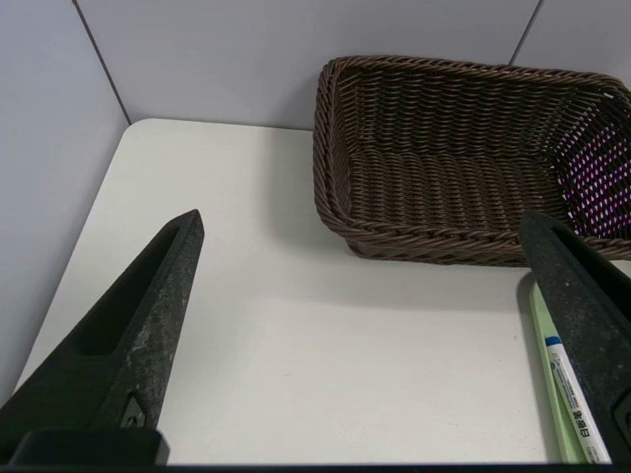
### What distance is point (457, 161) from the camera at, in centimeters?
46.3 centimeters

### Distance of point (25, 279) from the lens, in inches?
13.9 inches

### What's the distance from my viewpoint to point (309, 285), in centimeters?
39.1 centimeters

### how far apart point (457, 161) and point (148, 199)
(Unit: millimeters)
331 millimeters

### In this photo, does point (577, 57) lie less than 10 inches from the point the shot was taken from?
no

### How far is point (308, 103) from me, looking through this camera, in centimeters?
46.0 centimeters

